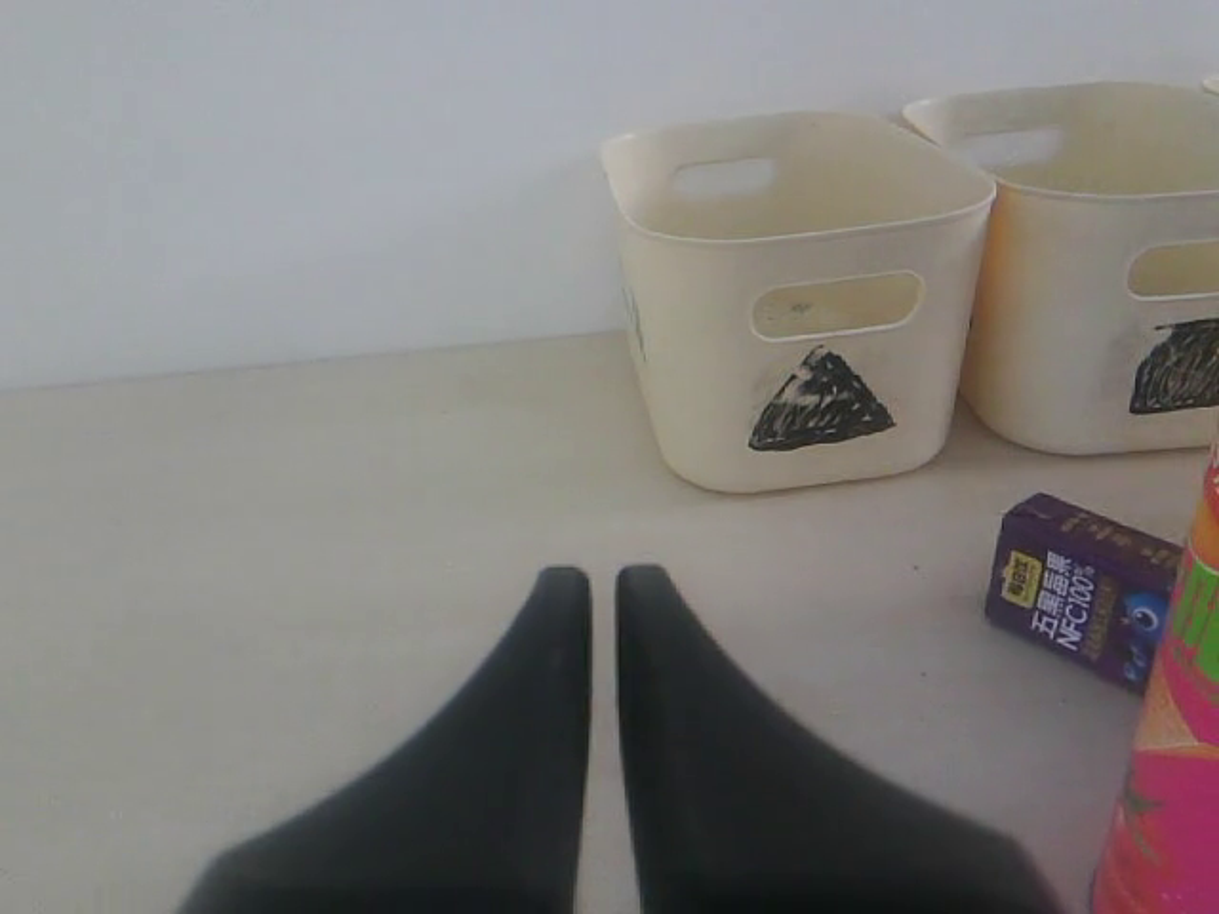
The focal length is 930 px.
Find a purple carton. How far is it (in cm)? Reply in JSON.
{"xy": [1082, 593], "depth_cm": 34.9}
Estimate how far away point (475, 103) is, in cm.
60.3
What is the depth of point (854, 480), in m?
0.500
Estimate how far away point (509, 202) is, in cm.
64.0
